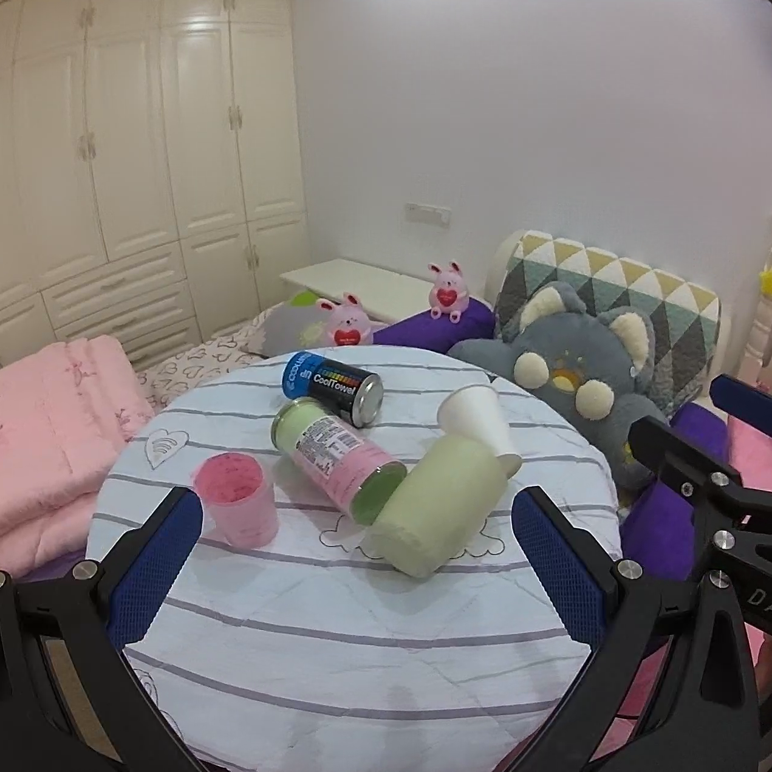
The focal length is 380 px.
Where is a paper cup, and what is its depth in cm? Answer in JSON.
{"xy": [478, 420], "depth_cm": 33.8}
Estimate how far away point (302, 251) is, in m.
2.176
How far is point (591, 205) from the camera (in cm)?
87.7
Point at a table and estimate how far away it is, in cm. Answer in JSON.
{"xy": [339, 639], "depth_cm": 22.5}
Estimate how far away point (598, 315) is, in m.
0.764
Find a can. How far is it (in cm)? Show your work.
Location: (333, 387)
Endpoints: (284, 369), (380, 406)
Size in the image = √((380 - 284)² + (406 - 369)²) = 103 px
Physical size ≈ 12.2 cm
Distance from the camera = focal length × physical size / size in the image = 380 × 12.2 / 103 = 45.0 cm
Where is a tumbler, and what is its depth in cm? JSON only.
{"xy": [442, 505], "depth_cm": 25.5}
